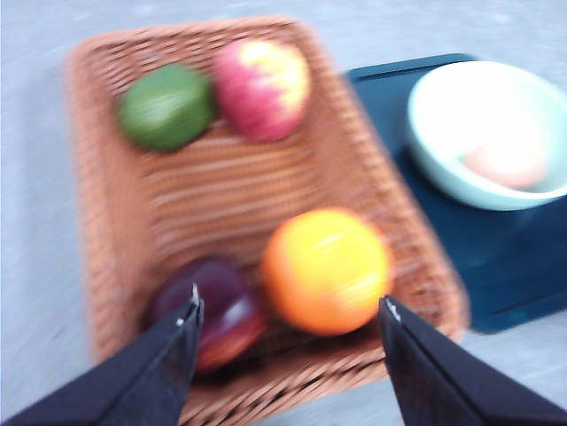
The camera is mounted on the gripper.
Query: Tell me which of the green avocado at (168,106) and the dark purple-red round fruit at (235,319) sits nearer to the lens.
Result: the dark purple-red round fruit
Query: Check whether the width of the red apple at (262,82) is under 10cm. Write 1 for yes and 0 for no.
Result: 1
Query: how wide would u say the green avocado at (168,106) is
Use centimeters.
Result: 7.5cm
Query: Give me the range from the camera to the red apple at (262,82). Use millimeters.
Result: 290mm
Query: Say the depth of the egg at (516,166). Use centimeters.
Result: 34.1cm
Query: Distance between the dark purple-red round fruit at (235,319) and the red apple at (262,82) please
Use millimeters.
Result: 169mm
